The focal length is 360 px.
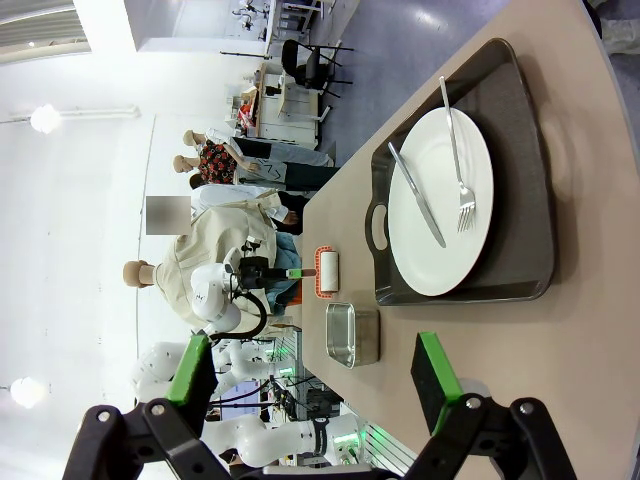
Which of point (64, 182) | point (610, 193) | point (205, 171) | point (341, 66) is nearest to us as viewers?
point (610, 193)

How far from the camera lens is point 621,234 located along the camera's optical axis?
22.9 centimetres

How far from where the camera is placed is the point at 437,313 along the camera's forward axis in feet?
1.644

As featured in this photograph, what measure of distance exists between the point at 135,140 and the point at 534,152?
5.203 m

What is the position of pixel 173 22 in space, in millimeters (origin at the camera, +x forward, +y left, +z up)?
(3840, 1939, 2936)

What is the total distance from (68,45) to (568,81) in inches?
204.25

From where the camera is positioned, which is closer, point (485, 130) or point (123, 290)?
point (485, 130)

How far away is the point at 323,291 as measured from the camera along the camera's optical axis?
3.034 ft

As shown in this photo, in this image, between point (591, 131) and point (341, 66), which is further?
point (341, 66)

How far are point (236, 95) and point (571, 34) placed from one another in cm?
496.6

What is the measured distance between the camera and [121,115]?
4416mm

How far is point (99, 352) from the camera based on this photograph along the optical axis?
391.6 centimetres

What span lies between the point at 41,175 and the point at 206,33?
3.012 m

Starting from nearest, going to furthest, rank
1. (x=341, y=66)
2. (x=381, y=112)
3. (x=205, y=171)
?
1. (x=381, y=112)
2. (x=205, y=171)
3. (x=341, y=66)

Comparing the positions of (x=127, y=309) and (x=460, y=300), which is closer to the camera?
(x=460, y=300)

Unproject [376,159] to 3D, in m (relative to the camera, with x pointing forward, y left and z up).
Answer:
(0.664, -0.104, 0.163)

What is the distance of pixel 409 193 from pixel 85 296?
15.483ft

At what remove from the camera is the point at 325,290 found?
0.919 metres

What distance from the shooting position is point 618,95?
0.219 meters

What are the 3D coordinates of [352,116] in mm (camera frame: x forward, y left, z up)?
(3211, -289, 1204)

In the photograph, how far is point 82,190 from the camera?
413.6 centimetres

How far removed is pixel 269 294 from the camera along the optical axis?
1.759m

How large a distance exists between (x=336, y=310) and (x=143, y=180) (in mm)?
4499
